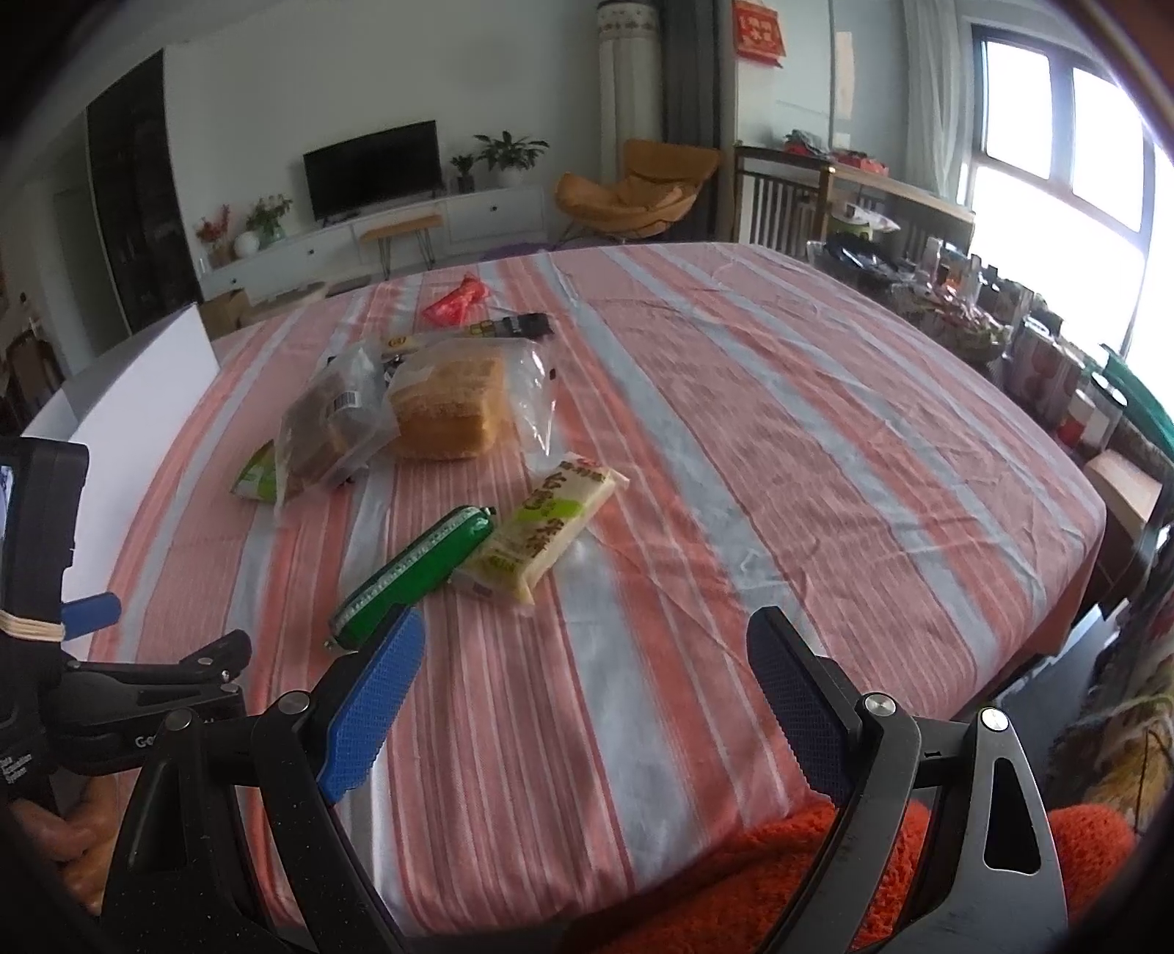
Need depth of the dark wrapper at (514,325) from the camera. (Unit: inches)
15.6 inches.

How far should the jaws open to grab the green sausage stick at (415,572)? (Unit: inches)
0.9 inches.

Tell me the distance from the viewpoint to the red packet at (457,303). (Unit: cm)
42.6 centimetres.

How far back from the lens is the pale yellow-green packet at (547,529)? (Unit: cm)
21.4 centimetres.

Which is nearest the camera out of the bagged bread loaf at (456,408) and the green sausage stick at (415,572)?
The green sausage stick.

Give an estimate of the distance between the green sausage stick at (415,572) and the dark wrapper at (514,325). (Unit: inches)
11.0 inches.

